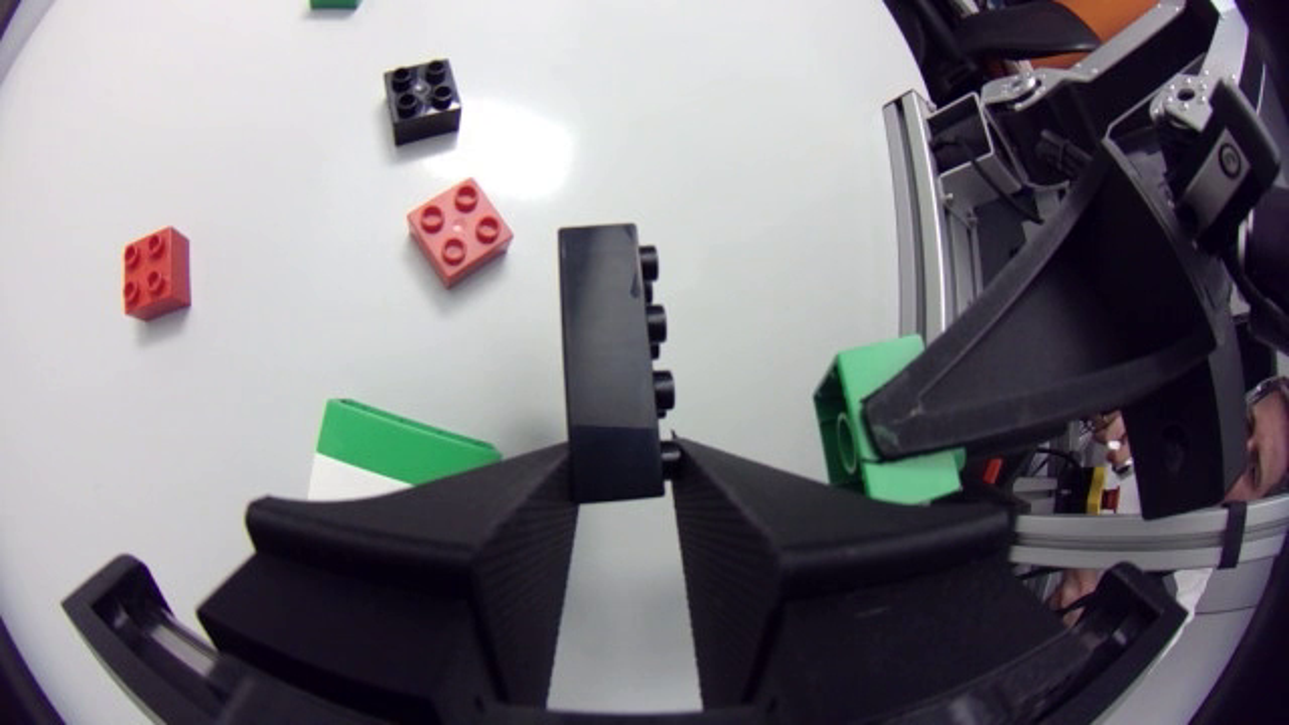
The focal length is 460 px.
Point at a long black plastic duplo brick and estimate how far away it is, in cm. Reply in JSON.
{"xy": [609, 351], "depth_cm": 11.3}
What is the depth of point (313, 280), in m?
0.16
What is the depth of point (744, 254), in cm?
23.7
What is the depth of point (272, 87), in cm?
15.4
